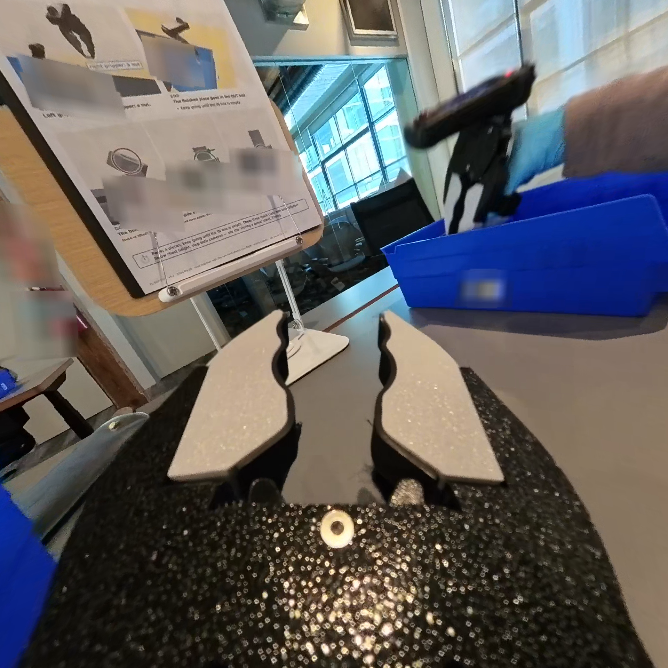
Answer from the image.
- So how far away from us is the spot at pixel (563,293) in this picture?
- Approximately 10.6in.
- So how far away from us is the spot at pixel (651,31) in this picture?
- Approximately 92.5in.
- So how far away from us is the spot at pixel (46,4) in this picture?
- Approximately 11.5in.
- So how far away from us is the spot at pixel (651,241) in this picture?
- Approximately 8.0in.
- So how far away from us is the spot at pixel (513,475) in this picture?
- Approximately 2.4in.
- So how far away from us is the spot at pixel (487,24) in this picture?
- Approximately 120.8in.
